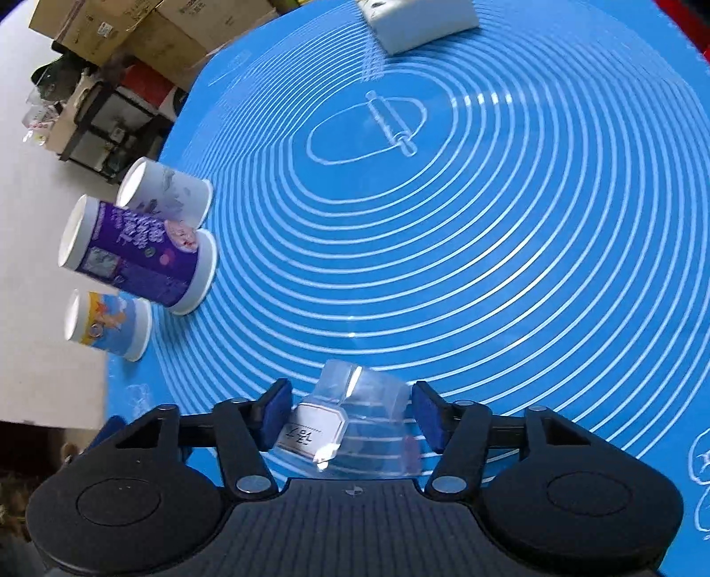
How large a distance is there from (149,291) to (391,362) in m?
0.19

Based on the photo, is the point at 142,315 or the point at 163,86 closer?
the point at 142,315

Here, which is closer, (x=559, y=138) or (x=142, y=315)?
(x=559, y=138)

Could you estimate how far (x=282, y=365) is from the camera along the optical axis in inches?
8.17

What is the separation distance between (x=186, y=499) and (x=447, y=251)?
164mm

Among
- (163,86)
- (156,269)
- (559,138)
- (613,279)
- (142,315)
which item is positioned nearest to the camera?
(613,279)

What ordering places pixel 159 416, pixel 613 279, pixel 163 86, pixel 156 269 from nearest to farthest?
1. pixel 159 416
2. pixel 613 279
3. pixel 156 269
4. pixel 163 86

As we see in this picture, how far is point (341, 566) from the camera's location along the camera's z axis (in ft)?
0.12

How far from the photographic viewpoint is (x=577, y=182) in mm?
144

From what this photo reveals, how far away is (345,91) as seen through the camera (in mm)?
240

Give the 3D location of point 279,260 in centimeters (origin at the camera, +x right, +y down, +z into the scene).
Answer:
(-5.4, -3.6, 22.8)

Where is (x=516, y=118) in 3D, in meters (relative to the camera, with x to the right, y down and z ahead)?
(0.103, -0.124, 0.167)

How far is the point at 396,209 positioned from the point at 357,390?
0.374 ft

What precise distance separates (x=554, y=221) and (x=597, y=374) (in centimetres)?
8.1

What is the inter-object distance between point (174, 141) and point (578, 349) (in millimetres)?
515

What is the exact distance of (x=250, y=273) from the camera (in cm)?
24.0

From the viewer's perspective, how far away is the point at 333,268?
0.20 metres

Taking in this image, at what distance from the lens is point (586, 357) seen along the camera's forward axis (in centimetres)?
13.0

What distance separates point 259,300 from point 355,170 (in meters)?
0.11

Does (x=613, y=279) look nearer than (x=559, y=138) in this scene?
Yes

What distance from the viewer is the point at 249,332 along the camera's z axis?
0.23 meters

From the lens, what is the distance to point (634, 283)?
0.12 m

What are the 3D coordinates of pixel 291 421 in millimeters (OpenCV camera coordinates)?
(-26, 44, 126)
